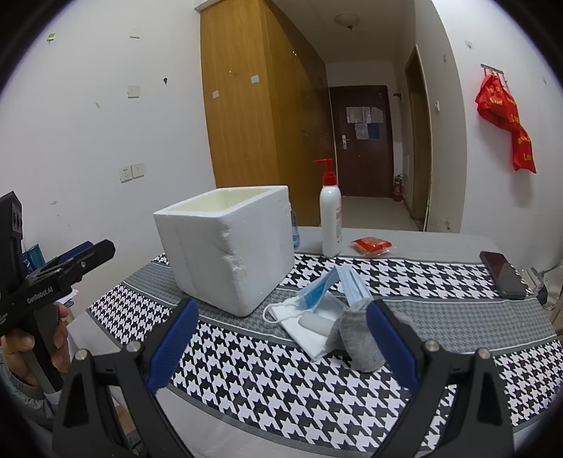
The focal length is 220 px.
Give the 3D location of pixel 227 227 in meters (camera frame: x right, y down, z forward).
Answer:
(-0.065, -0.015, 0.251)

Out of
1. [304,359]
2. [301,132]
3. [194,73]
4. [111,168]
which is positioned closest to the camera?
[304,359]

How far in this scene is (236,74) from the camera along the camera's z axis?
1232 mm

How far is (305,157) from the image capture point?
6.665 ft

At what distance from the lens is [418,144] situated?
207.4 centimetres

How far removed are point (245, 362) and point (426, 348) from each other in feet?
0.739

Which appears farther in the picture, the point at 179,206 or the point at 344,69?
the point at 344,69

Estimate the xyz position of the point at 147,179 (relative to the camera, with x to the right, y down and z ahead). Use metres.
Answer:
(-0.831, -0.371, 1.104)

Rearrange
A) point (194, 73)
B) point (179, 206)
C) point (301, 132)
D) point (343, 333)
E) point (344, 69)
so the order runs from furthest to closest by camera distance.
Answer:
point (344, 69) → point (301, 132) → point (194, 73) → point (179, 206) → point (343, 333)

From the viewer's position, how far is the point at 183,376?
209 millimetres

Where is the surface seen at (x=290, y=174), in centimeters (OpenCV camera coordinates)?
(7.0, -52.4, 168.3)

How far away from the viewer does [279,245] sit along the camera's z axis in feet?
1.200

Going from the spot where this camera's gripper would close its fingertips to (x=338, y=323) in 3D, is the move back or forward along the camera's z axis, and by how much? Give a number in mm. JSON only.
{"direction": "forward", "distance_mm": 96}

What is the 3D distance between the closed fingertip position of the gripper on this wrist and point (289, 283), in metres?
0.256

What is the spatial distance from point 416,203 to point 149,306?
2.948 metres

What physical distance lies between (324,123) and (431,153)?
5.733 ft

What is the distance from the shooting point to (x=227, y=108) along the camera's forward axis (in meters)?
1.385

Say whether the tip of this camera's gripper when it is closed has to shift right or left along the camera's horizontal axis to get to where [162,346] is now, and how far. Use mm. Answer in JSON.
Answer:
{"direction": "left", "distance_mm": 49}

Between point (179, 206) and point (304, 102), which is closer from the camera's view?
point (179, 206)

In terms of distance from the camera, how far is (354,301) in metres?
0.257

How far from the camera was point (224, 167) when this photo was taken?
1.620 meters

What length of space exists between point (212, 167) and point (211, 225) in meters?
1.589

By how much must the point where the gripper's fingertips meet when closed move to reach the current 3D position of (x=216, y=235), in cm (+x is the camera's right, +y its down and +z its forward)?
(-8.0, -4.2, 12.4)

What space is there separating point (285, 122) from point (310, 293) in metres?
1.563

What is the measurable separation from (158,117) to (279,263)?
1362 mm

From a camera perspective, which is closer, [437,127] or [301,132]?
[437,127]

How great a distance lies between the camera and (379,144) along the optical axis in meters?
3.191
